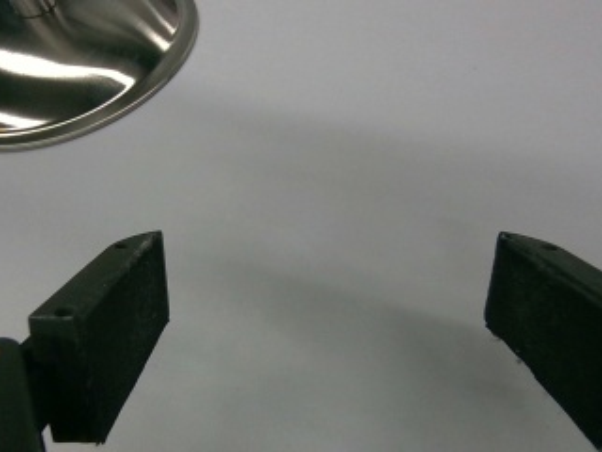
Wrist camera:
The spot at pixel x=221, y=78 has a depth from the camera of 7 inches.
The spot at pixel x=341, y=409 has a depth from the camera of 4 inches.
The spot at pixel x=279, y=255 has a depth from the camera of 5 inches.
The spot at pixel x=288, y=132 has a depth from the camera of 6 inches.
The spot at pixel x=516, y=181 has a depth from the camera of 6 inches.
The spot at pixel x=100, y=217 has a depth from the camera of 6 inches.
